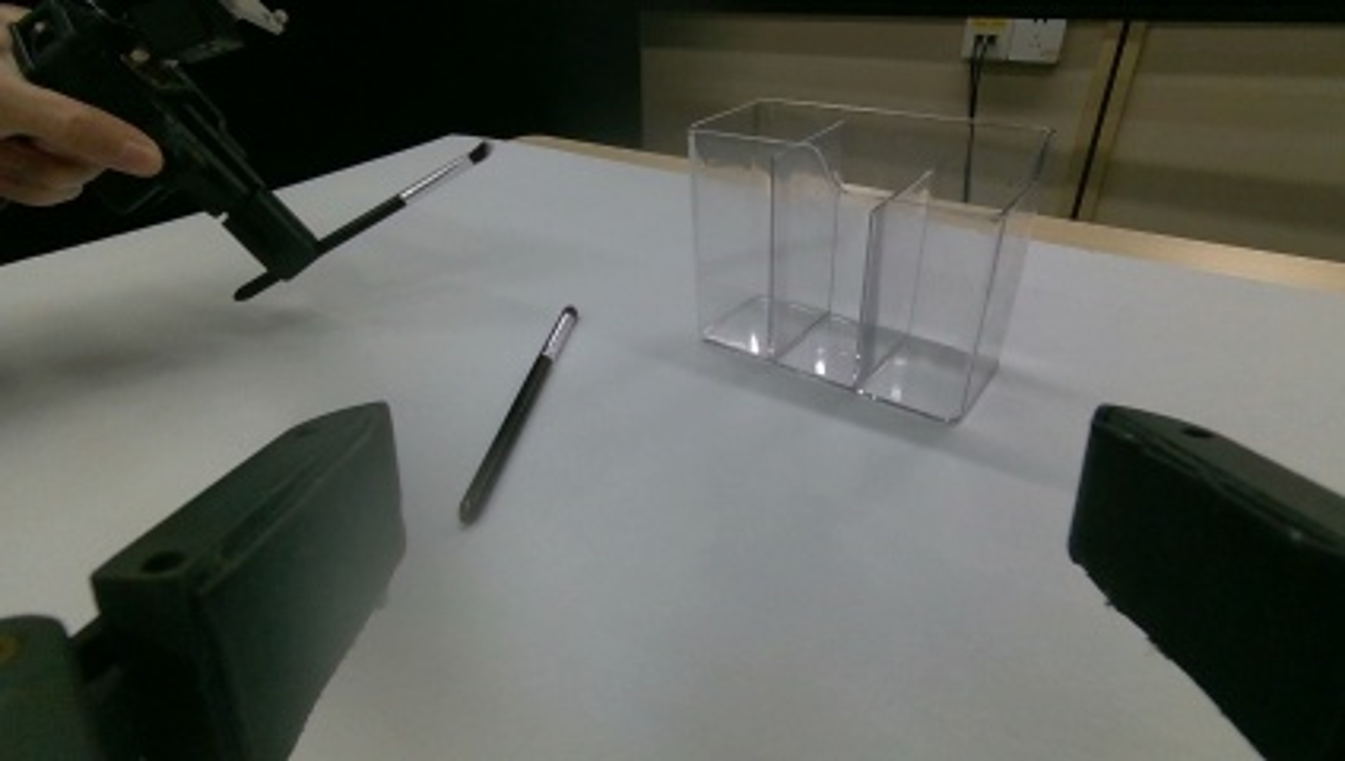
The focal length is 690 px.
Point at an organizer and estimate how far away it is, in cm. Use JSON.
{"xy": [867, 210], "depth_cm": 24.8}
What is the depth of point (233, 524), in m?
0.060
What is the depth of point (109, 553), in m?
0.238
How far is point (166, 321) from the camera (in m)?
0.383
